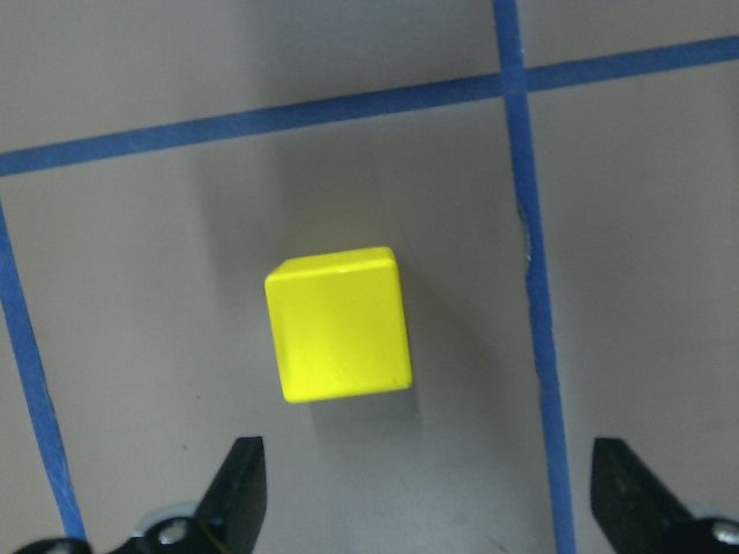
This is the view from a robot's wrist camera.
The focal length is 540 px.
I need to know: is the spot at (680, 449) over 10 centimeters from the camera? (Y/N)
Y
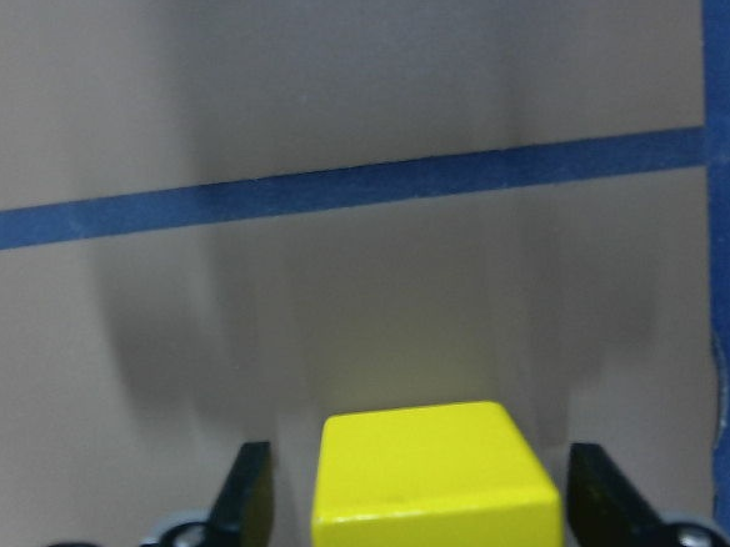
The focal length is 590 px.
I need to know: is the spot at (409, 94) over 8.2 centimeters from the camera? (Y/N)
Y
